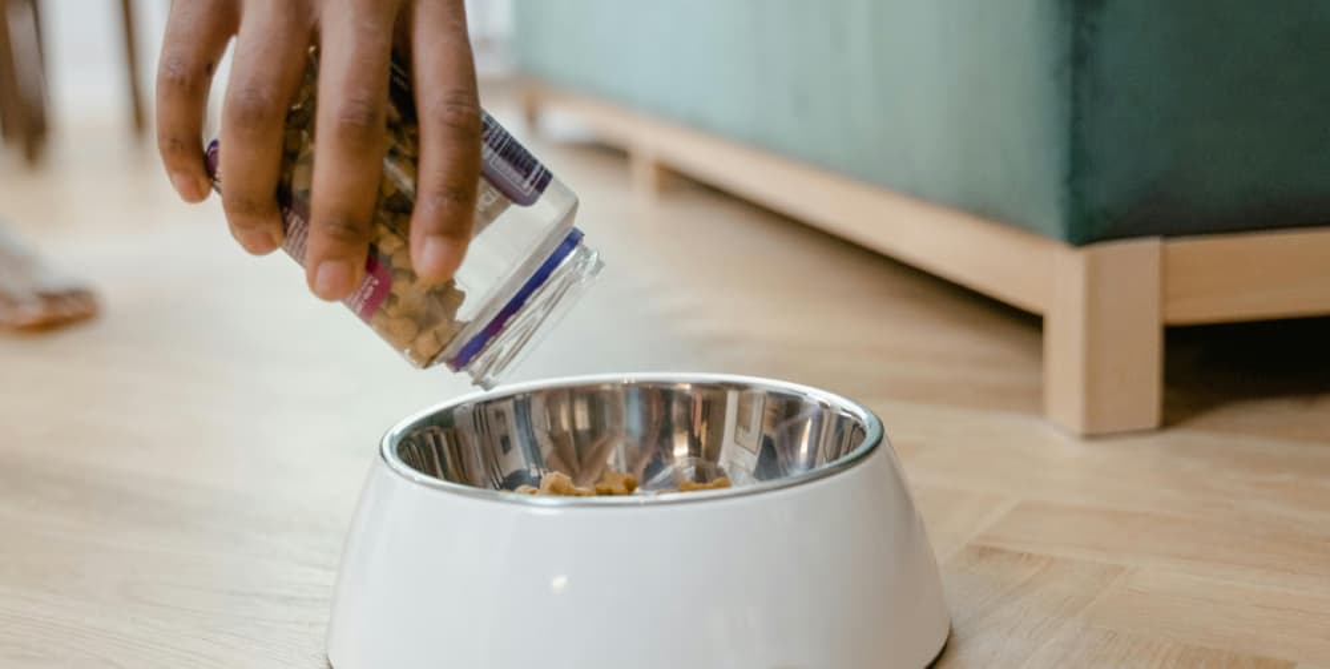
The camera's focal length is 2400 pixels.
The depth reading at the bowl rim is 27in.
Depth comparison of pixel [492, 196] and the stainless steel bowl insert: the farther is the stainless steel bowl insert.
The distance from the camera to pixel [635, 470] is 34in.
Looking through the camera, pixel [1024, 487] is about 37in away.
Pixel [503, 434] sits 33in from the camera.
